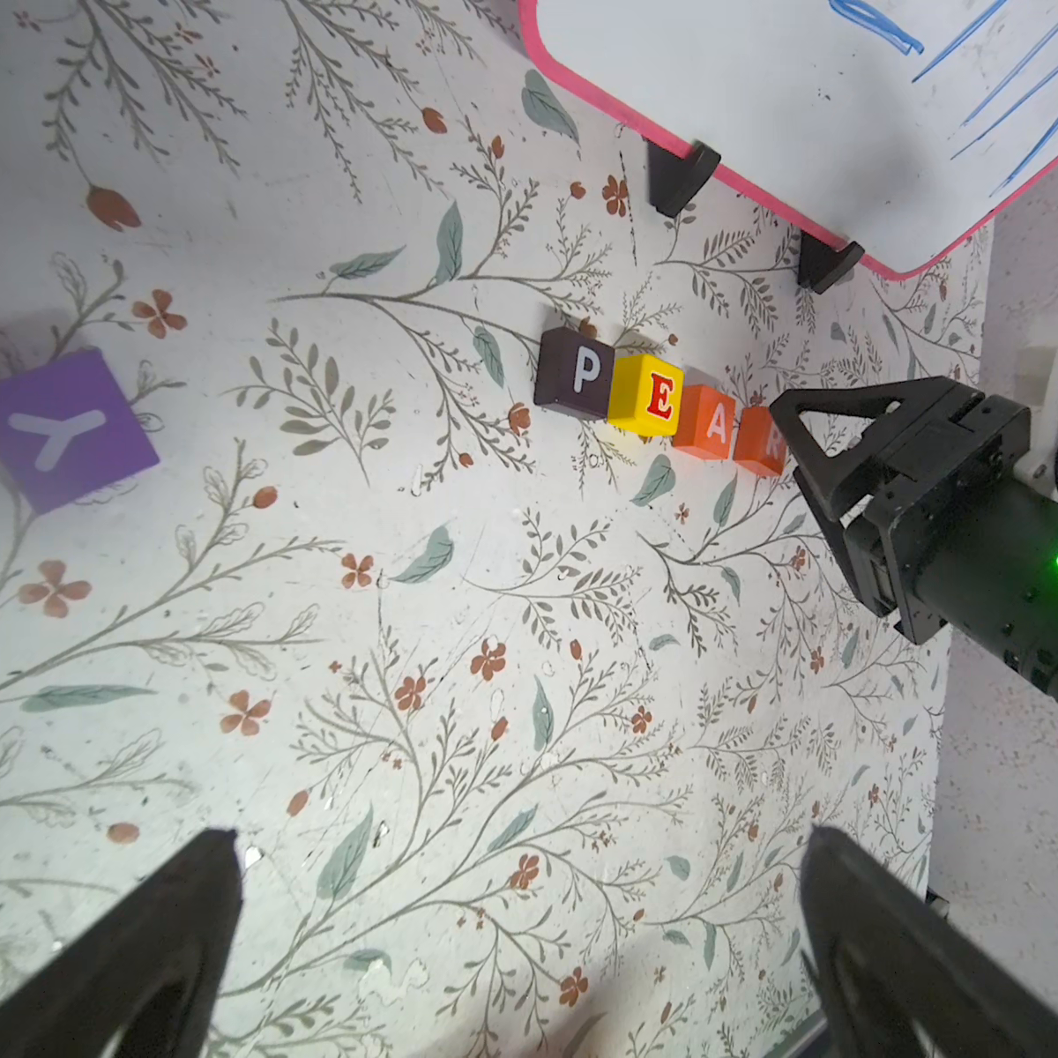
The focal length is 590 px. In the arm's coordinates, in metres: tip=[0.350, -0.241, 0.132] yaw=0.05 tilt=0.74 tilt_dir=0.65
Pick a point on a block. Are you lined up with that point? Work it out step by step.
Block: pixel (714, 430)
Going straight down, the gripper lands at: (298, 659)
Gap right in the image ≈ 0.202 m
Gap up in the image ≈ 0.078 m
Image right, in the arm's axes = (cos(yaw), sin(yaw)) = (cos(0.05), sin(0.05)) = (0.999, 0.050)
Image up, in the arm's axes = (-sin(yaw), cos(yaw)) = (-0.050, 0.999)
Move = gap right × image right + gap up × image up = 0.202 × (0.999, 0.050) + 0.078 × (-0.050, 0.999) = (0.198, 0.088) m
New position = tip + move = (0.350, -0.241) + (0.198, 0.088) = (0.548, -0.153) m
Distance to move = √(0.198² + 0.088²) = 0.217 m
Lined up (within 0.02 m)? 0.217 ≥ 0.02, so no
